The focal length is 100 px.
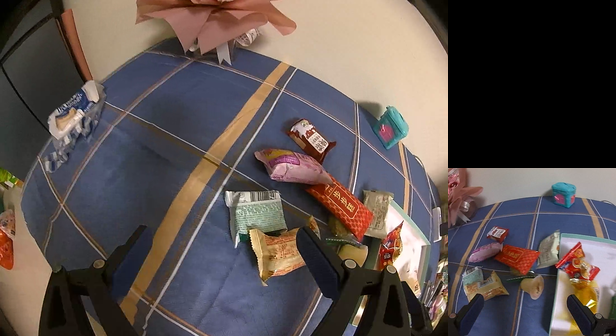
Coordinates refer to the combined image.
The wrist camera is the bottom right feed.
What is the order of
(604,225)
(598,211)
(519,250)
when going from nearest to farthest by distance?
1. (519,250)
2. (604,225)
3. (598,211)

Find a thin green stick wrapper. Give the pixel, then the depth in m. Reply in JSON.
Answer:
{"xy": [518, 279], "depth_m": 0.217}

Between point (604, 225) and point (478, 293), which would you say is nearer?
point (478, 293)

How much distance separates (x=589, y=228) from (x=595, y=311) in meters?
0.243

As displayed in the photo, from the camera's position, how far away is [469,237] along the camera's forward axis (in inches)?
14.21

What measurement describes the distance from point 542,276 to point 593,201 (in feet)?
1.409

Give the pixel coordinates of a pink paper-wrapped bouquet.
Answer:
[448, 194]

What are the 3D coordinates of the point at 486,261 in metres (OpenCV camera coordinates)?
(-0.132, 0.024, 0.271)

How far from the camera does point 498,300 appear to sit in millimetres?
203

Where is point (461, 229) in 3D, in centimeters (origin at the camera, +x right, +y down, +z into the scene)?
(-36.9, -13.6, 42.7)

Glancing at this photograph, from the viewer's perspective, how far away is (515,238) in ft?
0.980

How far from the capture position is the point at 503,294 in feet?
0.687

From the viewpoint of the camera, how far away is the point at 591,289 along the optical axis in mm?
142

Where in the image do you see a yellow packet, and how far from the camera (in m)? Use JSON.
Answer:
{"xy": [586, 293], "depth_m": 0.143}

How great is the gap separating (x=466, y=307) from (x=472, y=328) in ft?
0.641

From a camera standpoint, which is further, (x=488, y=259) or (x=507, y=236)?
(x=507, y=236)

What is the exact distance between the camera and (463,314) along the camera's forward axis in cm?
5.5

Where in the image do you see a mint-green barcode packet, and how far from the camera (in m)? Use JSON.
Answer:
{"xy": [473, 275], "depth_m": 0.223}

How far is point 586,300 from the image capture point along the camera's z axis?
0.135 metres

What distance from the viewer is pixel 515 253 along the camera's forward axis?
9.14 inches

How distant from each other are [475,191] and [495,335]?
0.518 metres

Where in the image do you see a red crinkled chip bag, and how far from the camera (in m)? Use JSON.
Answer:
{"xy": [578, 264], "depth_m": 0.170}

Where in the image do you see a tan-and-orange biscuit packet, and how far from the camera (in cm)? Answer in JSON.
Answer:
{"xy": [487, 288], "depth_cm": 18.4}
